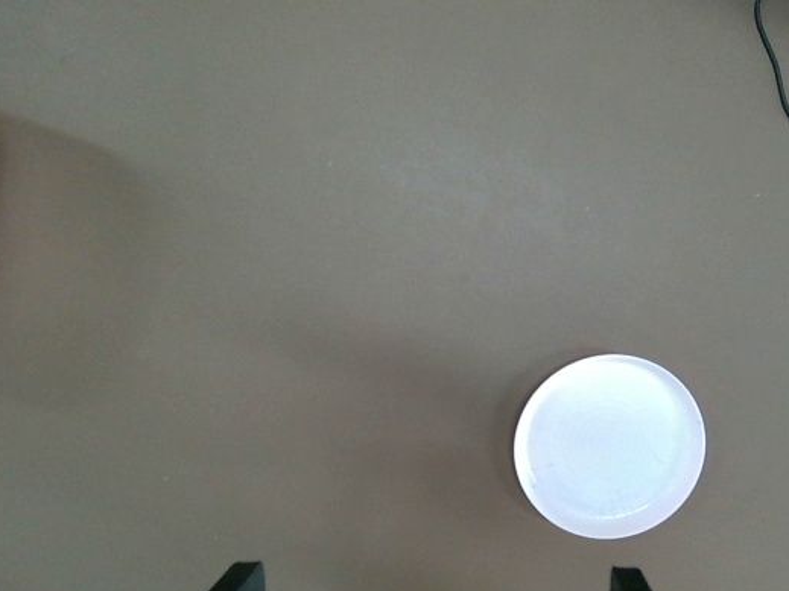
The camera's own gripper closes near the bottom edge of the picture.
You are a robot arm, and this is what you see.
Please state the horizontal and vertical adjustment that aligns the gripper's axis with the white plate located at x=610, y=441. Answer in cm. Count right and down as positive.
(14.2, 6.1)
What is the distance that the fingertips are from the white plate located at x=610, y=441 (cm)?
43.8
